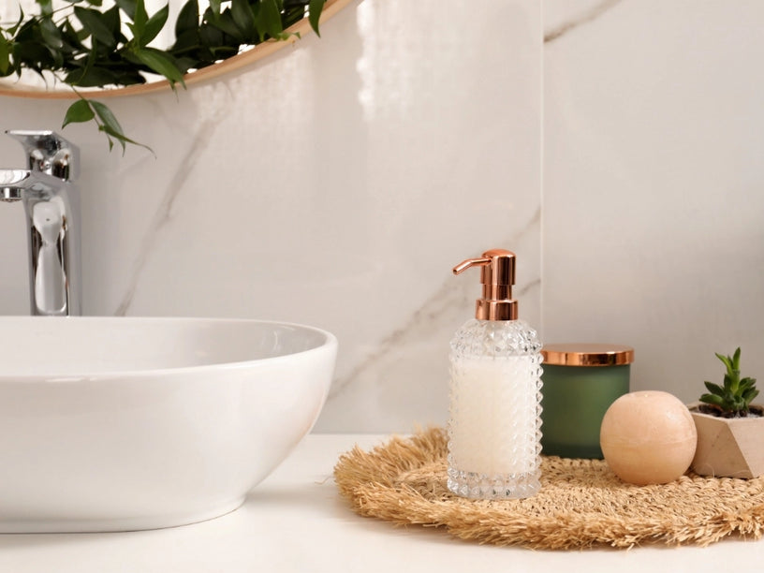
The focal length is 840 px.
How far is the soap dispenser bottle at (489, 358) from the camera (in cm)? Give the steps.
Opposite edges: (498, 248), (493, 500)
Real size ≈ 19.8 cm
Size in pixels = √((498 - 493)² + (500 - 248)²) = 252 px
Depth = focal length × real size / size in pixels = 840 × 19.8 / 252 = 66.0 cm
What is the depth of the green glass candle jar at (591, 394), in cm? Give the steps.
Opposite edges: (587, 344), (587, 458)
Real size ≈ 10.8 cm
Size in pixels = 458 - 344 = 114 px
Depth = focal length × real size / size in pixels = 840 × 10.8 / 114 = 79.6 cm
